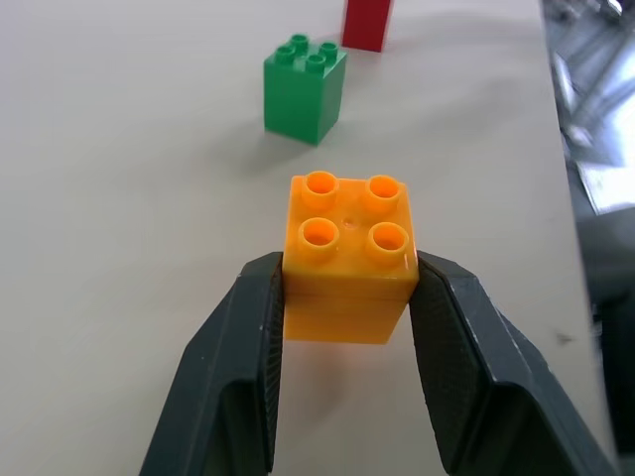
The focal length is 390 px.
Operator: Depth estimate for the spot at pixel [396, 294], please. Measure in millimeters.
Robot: 95
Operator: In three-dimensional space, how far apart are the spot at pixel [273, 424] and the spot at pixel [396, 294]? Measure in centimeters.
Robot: 4.2
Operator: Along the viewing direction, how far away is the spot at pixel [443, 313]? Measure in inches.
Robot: 3.0
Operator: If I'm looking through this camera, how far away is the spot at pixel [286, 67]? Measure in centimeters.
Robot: 18.3
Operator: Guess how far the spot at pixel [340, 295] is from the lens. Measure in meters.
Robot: 0.097
